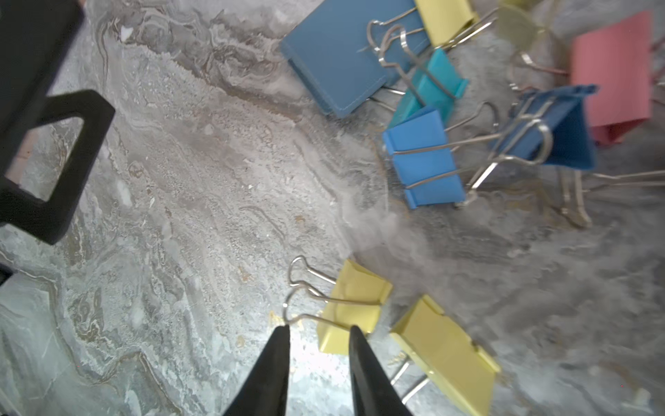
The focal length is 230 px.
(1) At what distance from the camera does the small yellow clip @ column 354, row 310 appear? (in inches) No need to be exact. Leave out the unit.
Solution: 6
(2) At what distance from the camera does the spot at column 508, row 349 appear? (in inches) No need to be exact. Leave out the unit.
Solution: 5
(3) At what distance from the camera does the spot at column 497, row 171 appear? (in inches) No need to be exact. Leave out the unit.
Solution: 6
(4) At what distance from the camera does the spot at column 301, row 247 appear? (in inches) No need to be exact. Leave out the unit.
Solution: 7
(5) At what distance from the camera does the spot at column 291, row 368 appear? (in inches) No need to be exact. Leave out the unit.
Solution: 6
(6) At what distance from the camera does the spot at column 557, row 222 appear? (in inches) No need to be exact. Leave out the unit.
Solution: 5
